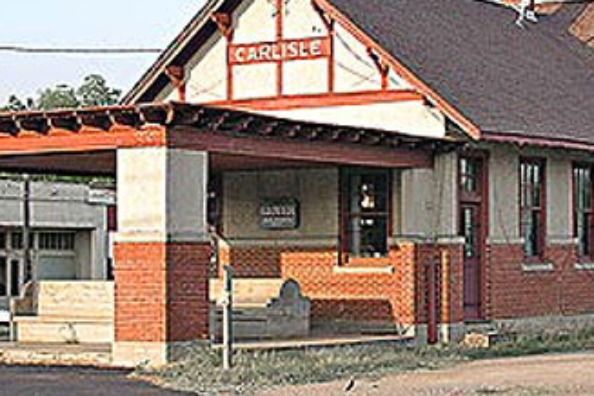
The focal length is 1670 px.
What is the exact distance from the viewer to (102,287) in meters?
29.9

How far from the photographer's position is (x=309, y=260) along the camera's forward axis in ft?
107

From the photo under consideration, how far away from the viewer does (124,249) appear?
25.8 meters

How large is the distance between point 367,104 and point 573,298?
6.74 meters

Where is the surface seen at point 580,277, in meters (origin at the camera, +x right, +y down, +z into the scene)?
(6.09, 1.70, 35.80)

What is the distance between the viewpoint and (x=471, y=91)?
106 ft

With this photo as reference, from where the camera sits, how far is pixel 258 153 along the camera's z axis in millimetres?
26987

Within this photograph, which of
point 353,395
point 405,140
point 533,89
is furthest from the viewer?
point 533,89

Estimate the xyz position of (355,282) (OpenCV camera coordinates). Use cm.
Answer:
(111, 161, 3198)

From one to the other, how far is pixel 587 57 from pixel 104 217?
72.6 feet

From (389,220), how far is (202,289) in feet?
21.2

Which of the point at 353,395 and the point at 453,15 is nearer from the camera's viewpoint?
the point at 353,395

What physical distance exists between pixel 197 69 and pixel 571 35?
12.0 meters

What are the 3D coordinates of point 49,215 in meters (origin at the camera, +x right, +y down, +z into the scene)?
(-8.25, 0.57, 56.09)

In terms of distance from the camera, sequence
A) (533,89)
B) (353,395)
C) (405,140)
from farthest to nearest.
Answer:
(533,89), (405,140), (353,395)

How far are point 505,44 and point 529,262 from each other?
21.1ft

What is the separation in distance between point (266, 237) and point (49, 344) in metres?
5.16

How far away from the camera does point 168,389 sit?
2297 centimetres

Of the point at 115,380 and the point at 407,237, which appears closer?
the point at 115,380

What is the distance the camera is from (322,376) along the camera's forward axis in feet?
80.4

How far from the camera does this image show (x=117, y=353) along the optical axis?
85.5ft

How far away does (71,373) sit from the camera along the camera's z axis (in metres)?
25.6
